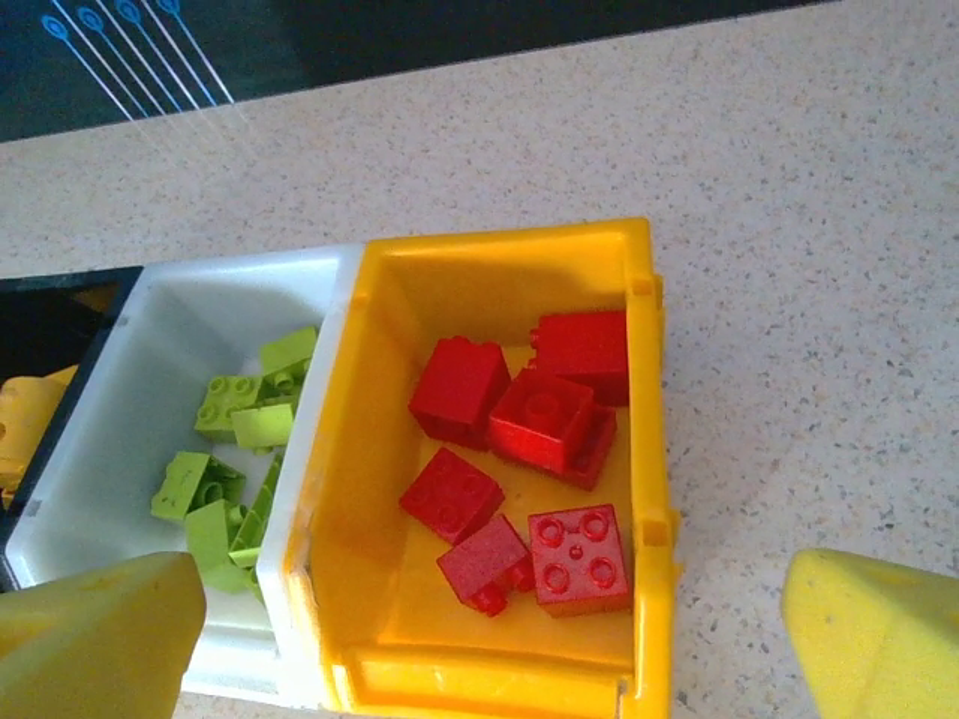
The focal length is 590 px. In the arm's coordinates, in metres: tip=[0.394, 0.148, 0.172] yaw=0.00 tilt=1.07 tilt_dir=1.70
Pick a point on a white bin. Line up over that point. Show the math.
White bin: at (122, 406)
Where the gripper would land: (572, 666)
Error right in the picture ≈ -0.189 m
Error up in the picture ≈ 0.106 m
Picture right, in the arm's axes = (cos(yaw), sin(yaw)) = (cos(0.00), sin(0.00)) = (1.000, 0.000)
Picture up, in the arm's axes = (-sin(yaw), cos(yaw)) = (0.000, 1.000)
Move = error right · picture right + error up · picture up = -0.189 · (1.000, 0.000) + 0.106 · (0.000, 1.000) = (-0.189, 0.106) m
Target = tip + move = (0.394, 0.148) + (-0.189, 0.106) = (0.205, 0.254) m
Distance to move = √((-0.189)² + 0.106²) = 0.217 m
Lined up already (within 0.02 m)? 0.217 ≥ 0.02, so no
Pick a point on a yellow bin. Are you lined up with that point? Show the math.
Yellow bin: at (361, 496)
Where the gripper would land: (572, 666)
Error right in the picture ≈ -0.073 m
Error up in the picture ≈ 0.058 m
Picture right, in the arm's axes = (cos(yaw), sin(yaw)) = (cos(0.00), sin(0.00)) = (1.000, 0.000)
Picture up, in the arm's axes = (-sin(yaw), cos(yaw)) = (0.000, 1.000)
Move = error right · picture right + error up · picture up = -0.073 · (1.000, 0.000) + 0.058 · (0.000, 1.000) = (-0.073, 0.058) m
Target = tip + move = (0.394, 0.148) + (-0.073, 0.058) = (0.321, 0.206) m
Distance to move = √((-0.073)² + 0.058²) = 0.093 m
Lined up (within 0.02 m)? 0.093 ≥ 0.02, so no
